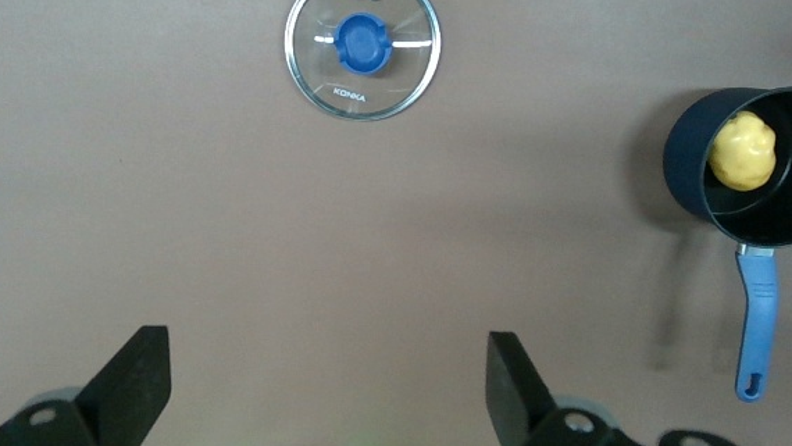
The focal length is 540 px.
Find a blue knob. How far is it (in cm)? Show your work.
Pixel: (363, 42)
Edges: (353, 14), (373, 73)
Size in pixels = sqrt((373 - 353)^2 + (73 - 14)^2) = 62 px
Real size ≈ 6.3 cm
Distance = focal length * real size / size in pixels = 540 * 6.3 / 62 = 54.9 cm
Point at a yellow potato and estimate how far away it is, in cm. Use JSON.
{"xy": [742, 152], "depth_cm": 57.9}
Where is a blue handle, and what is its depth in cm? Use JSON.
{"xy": [755, 260], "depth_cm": 57.3}
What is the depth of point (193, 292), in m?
0.656
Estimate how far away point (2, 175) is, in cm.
62.7
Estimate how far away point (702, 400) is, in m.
0.692
